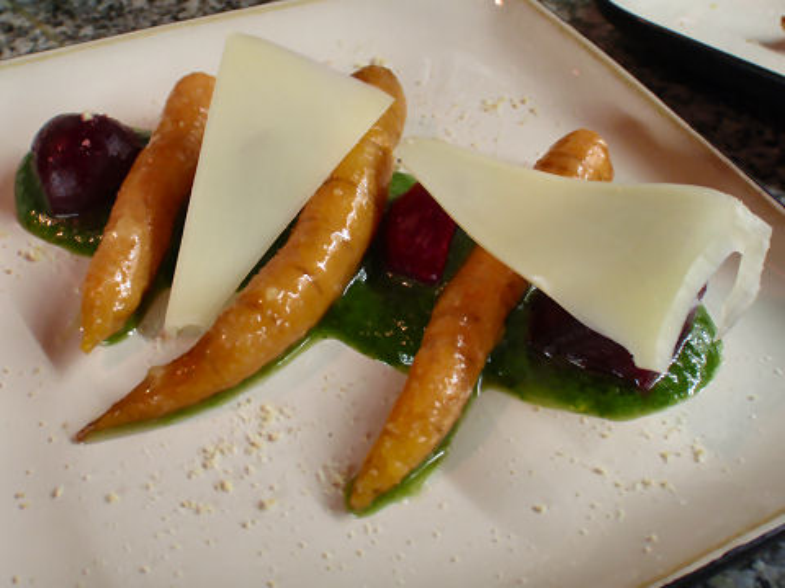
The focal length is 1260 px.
i need the depth for the white cheese slice @ (601,240)
A) 23.6 cm
B) 75.8 cm
C) 42.3 cm
D) 13.2 cm
Answer: A
the depth at the glazed carrot @ (458,342)?
A) 24.3 cm
B) 38.4 cm
Answer: A
What's the distance from my viewpoint to point (139,293)?
A) 25.6 cm
B) 14.6 cm
Answer: A
Distance of the dark red beet piece @ (586,343) from the lens?
A) 15.6 cm
B) 24.6 cm
Answer: B
Find the real distance, not the image one, between the dark red beet piece @ (586,343) and the red beet slice @ (417,236).
A) 2.3 cm
B) 4.3 cm
Answer: B
